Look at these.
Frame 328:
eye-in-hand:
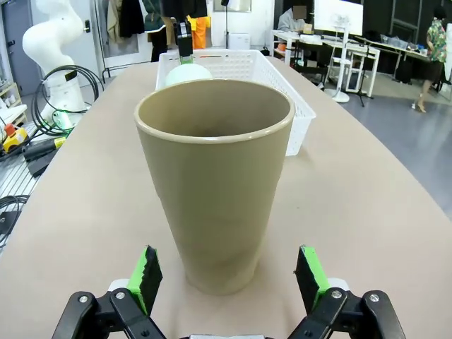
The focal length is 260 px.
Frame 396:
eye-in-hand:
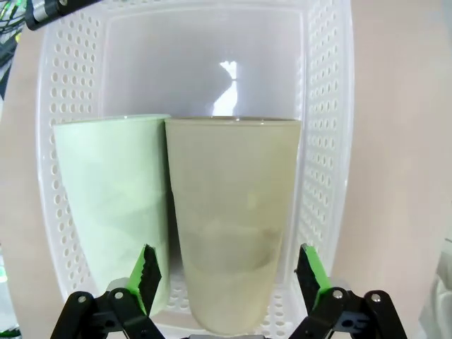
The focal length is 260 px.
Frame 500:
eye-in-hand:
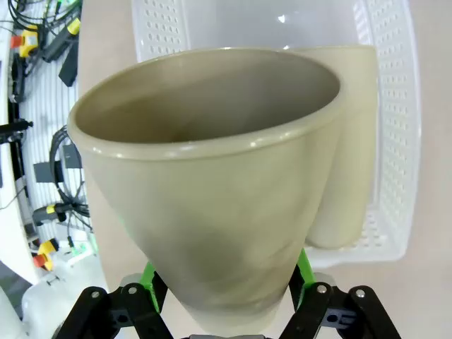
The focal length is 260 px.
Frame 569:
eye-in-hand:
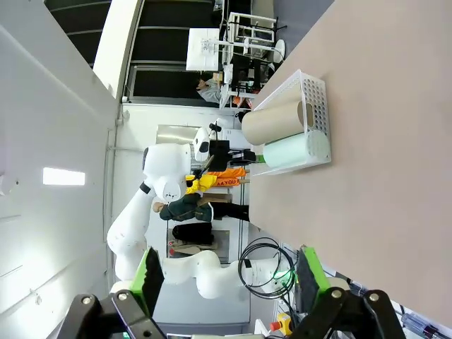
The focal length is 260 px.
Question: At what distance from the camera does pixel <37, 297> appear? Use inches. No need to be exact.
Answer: 68 inches

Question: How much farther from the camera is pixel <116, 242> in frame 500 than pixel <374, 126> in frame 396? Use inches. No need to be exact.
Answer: 6 inches

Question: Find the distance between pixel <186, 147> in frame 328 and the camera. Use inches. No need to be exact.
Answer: 4 inches

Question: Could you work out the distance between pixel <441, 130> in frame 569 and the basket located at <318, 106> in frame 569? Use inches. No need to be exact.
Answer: 12 inches

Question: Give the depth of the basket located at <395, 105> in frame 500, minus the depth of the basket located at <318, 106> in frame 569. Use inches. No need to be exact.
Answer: -13 inches

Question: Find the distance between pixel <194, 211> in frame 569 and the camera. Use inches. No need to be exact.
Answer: 142 inches

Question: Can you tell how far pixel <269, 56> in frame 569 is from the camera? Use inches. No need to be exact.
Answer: 132 inches

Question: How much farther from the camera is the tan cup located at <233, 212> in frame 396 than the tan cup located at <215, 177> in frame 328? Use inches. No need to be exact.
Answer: 1 inch

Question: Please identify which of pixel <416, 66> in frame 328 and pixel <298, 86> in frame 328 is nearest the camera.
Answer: Pixel <298, 86> in frame 328

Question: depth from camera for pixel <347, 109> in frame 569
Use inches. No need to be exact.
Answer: 18 inches

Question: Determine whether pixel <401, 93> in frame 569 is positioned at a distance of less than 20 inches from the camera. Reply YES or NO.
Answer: YES

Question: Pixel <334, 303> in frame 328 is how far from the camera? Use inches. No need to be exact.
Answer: 3 inches

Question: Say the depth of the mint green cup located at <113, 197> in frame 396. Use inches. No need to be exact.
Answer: 6 inches

